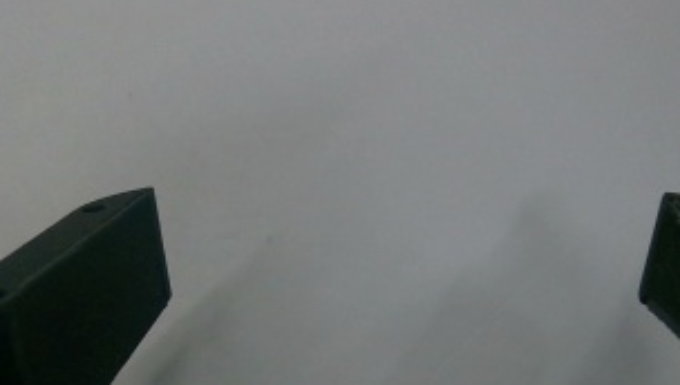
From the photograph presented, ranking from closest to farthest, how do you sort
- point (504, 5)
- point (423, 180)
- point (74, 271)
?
point (74, 271), point (423, 180), point (504, 5)

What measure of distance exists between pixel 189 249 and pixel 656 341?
0.117 meters

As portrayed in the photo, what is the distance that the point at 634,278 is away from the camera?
0.390 feet

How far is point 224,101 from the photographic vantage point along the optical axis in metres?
0.148

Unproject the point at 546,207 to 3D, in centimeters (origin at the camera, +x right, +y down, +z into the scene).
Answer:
(5.7, 0.4, 13.0)

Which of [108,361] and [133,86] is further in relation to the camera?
[133,86]

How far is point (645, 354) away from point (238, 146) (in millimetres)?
118

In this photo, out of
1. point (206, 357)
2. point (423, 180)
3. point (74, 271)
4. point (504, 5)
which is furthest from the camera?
point (504, 5)

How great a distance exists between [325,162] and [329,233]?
23mm

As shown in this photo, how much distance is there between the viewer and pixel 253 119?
14.4cm

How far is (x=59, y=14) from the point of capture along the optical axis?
0.546 feet

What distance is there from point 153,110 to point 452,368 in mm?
109

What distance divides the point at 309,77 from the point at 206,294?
74 mm

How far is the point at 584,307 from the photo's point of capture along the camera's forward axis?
0.114m

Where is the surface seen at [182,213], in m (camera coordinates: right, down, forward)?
(-0.040, 0.006, 0.128)

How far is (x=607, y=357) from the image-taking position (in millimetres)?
108

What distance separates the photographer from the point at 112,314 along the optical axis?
7.6cm

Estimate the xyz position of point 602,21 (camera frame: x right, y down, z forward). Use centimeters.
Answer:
(9.3, -6.1, 16.9)

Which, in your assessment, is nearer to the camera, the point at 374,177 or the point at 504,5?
the point at 374,177

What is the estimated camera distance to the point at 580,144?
0.142 meters

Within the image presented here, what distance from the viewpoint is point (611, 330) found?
0.366 ft

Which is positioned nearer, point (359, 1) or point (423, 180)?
point (423, 180)
